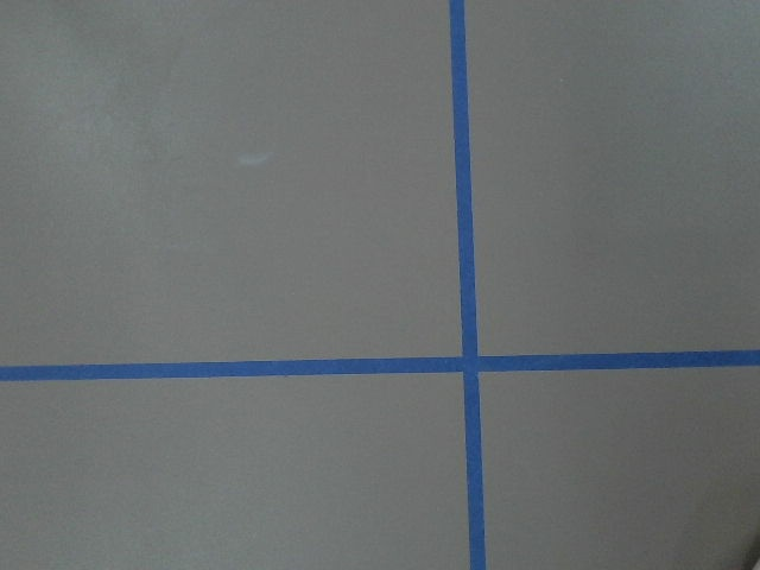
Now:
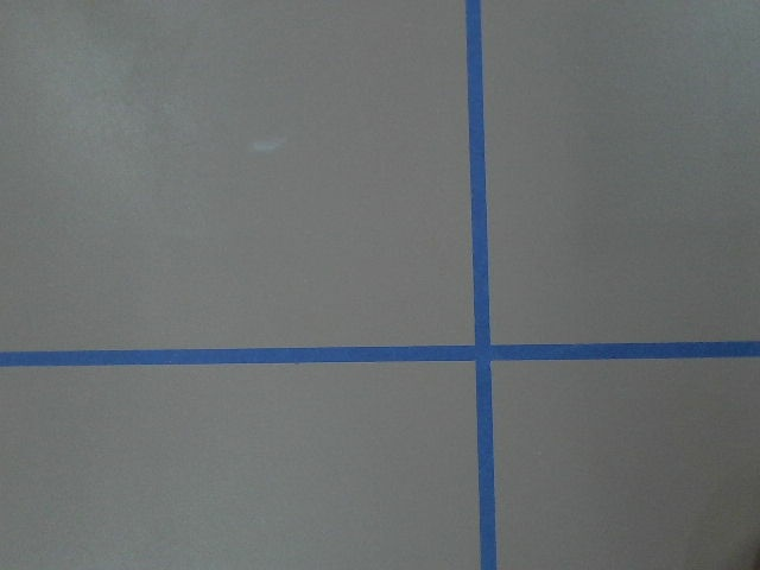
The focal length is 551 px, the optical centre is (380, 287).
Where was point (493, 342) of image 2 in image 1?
[481, 353]
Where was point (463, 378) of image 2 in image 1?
[451, 389]
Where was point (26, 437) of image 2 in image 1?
[19, 451]
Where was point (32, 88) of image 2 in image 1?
[21, 104]
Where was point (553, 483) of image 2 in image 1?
[543, 494]
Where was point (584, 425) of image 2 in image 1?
[573, 436]
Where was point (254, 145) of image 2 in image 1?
[241, 158]
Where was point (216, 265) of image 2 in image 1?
[205, 278]
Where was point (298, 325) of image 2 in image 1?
[287, 338]
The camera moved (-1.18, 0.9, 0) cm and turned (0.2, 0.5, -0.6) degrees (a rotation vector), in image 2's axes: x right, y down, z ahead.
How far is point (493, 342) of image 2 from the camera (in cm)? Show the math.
Same point in image 1: (481, 353)
Lens distortion: small
With the camera's turn undone = (481, 353) rotated by (-0.2, -0.5, 0.6) degrees = (475, 356)
Parallax in x = 475 - 493 = -18 px
Pixels from centre = 475 - 380 = 95 px
Depth = (focal length · move right - pixels from centre · move ahead) / parallax = (551 · (-1.18) - 95 · 0) / (-18) = (-650.18 - 0) / (-18) = -650.18 / (-18) = 36.1 cm
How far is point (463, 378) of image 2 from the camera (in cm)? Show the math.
Same point in image 1: (451, 389)
Lens distortion: small
With the camera's turn undone = (451, 389) rotated by (-0.2, -0.5, 0.6) degrees = (445, 392)
Parallax in x = 445 - 463 = -18 px
Pixels from centre = 445 - 380 = 65 px
Depth = (focal length · move right - pixels from centre · move ahead) / parallax = (551 · (-1.18) - 65 · 0) / (-18) = (-650.18 - 0) / (-18) = -650.18 / (-18) = 36.1 cm
